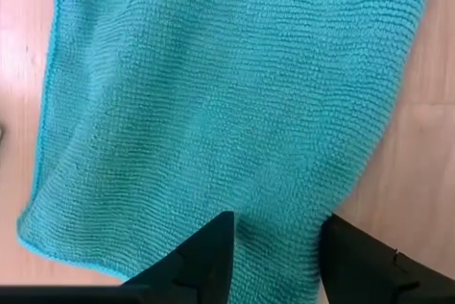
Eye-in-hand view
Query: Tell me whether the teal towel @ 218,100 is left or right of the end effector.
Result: Left
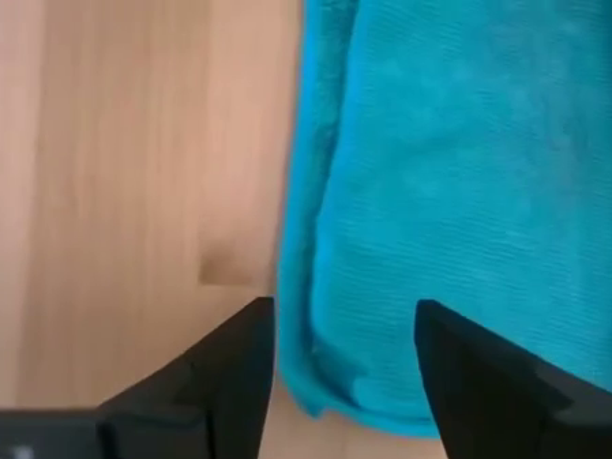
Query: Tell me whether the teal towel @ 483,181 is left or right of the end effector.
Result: Right
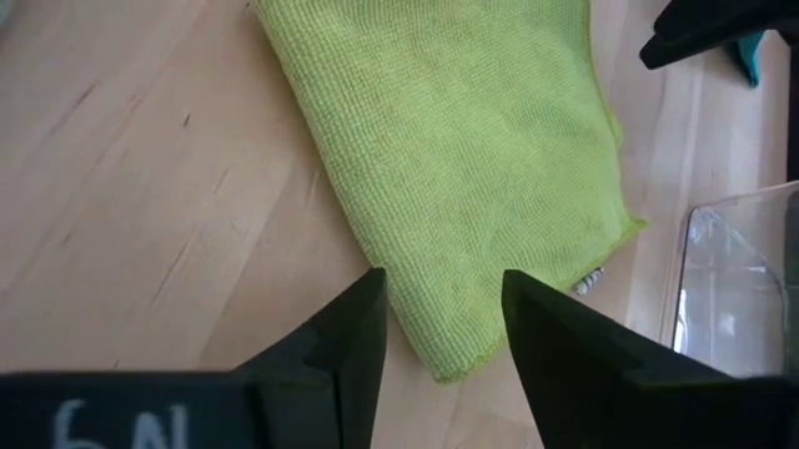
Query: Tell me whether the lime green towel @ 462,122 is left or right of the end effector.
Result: Right
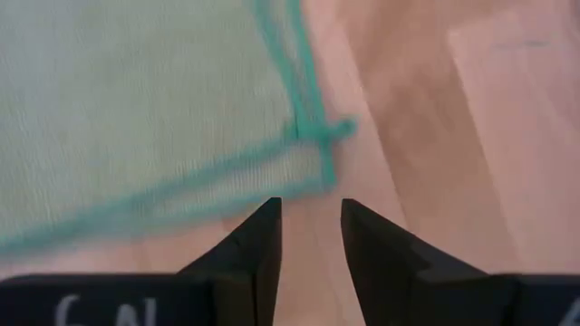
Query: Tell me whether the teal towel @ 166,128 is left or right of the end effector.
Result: Left
